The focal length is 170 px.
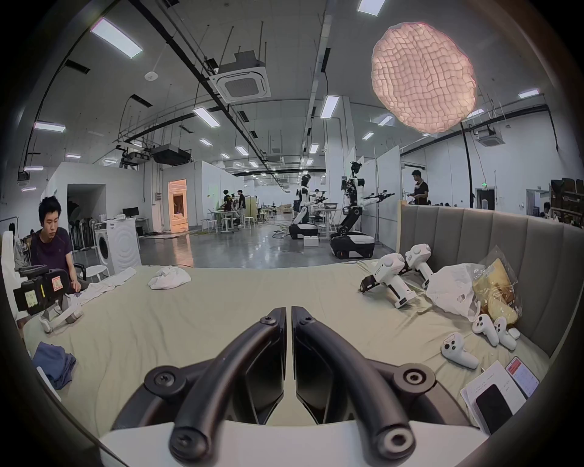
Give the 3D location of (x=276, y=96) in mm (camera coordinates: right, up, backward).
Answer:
(-541, 4841, -4814)

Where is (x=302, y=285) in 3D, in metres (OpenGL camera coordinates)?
(0.047, -0.237, -0.775)

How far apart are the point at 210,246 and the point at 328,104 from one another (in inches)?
181.19

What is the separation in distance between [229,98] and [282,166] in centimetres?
449.9

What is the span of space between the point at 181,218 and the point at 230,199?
98.06 inches

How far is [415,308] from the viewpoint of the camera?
0.476 meters

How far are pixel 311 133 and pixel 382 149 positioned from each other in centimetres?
321.8

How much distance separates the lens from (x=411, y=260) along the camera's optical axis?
693 millimetres

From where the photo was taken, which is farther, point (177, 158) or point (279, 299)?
point (177, 158)

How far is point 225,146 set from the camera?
6748 millimetres

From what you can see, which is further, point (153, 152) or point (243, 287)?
point (153, 152)

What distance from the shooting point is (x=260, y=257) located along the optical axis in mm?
2947

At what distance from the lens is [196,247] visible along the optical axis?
380.5 cm

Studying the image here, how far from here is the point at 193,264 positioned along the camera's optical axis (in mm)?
2639

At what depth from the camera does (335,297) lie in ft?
2.109

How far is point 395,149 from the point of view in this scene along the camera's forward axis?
2230 millimetres

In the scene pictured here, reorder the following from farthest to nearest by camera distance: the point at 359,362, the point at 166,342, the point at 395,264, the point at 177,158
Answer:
the point at 177,158
the point at 395,264
the point at 166,342
the point at 359,362

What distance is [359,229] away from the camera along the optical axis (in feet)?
14.049

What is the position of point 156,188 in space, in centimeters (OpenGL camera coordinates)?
(-581.5, 192.3, -573.9)

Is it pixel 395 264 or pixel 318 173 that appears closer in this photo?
pixel 395 264

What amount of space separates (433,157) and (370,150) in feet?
9.436

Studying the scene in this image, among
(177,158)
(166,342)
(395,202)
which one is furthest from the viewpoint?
(177,158)

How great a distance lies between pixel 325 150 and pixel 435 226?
5.949 m
